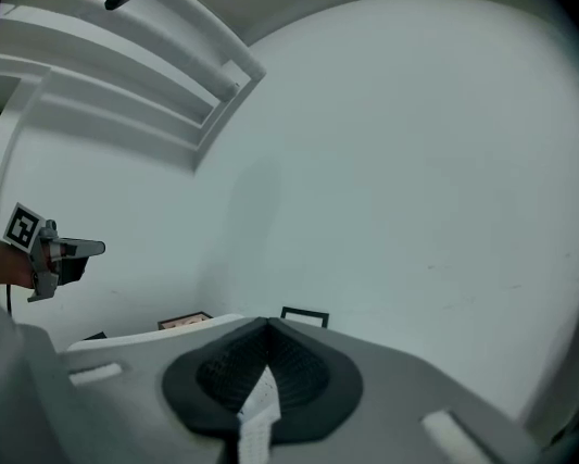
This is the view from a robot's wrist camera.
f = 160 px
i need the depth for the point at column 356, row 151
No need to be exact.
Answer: 18 inches
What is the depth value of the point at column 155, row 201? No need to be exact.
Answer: 26 inches
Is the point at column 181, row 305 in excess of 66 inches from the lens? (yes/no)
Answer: No
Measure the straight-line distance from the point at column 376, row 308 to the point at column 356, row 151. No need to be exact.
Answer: 18 inches
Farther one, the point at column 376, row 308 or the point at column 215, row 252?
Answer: The point at column 215, row 252
